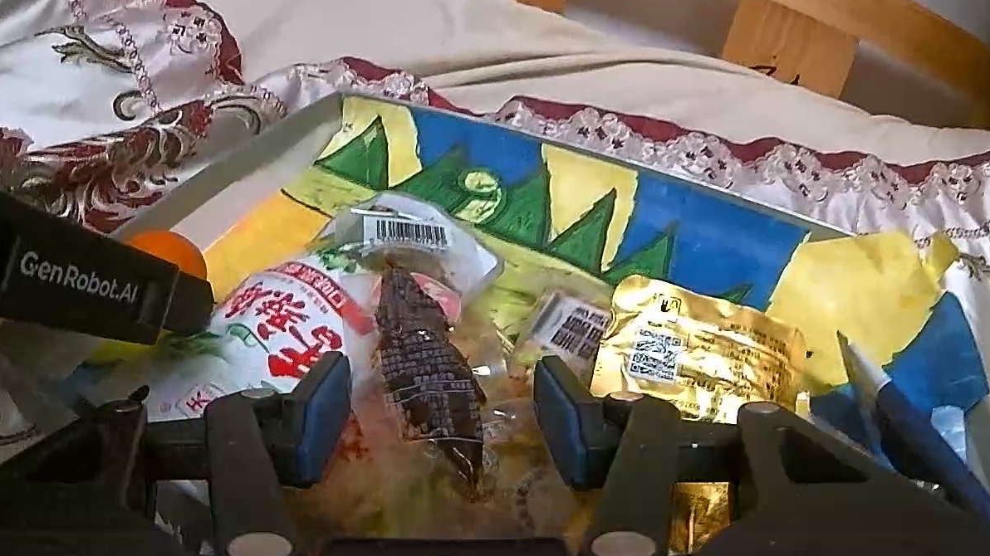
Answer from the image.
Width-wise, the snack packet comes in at 2.0 cm.
